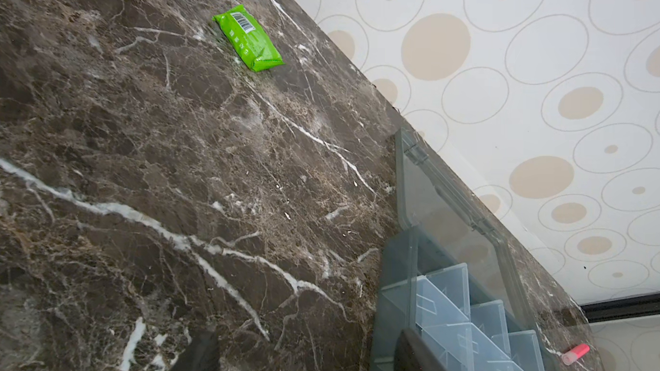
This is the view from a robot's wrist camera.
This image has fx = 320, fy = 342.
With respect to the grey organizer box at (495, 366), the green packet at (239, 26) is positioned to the left in the frame.
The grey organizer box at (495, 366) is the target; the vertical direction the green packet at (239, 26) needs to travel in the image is down.
